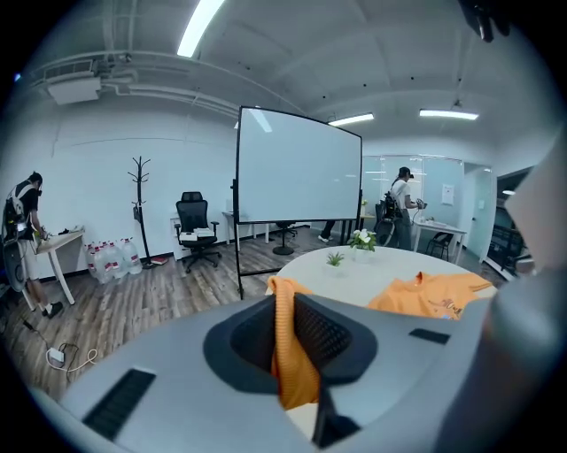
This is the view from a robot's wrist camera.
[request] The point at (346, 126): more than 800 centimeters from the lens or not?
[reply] No
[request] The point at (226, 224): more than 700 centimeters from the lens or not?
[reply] No
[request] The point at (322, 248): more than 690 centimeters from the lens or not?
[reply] No
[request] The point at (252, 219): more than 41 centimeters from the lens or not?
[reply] Yes
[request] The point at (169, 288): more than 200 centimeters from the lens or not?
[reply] No
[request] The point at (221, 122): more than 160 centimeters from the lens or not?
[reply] Yes
